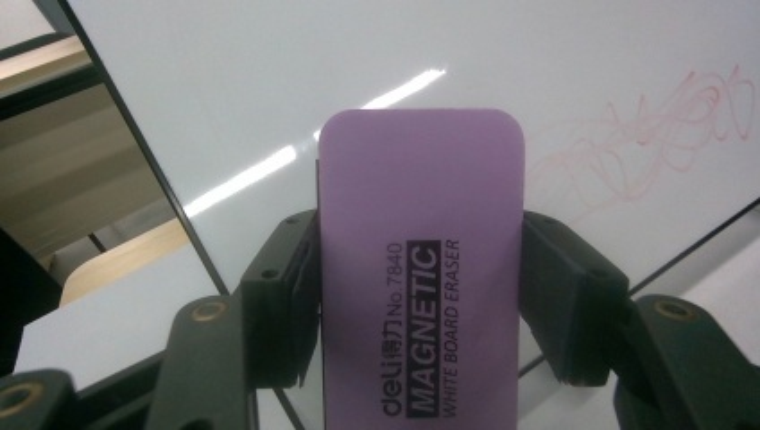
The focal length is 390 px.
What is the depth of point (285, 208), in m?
0.163
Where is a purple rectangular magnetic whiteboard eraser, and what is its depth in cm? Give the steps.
Position in the image: (423, 167)
Edges: (323, 269), (517, 269)
Apparent size = 517 − 323 = 194 px
True size ≈ 4.2 cm
Distance = focal length × true size / apparent size = 390 × 4.2 / 194 = 8.4 cm
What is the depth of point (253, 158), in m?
0.163
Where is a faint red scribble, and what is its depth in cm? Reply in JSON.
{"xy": [603, 172], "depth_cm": 19.6}
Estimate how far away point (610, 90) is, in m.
0.202
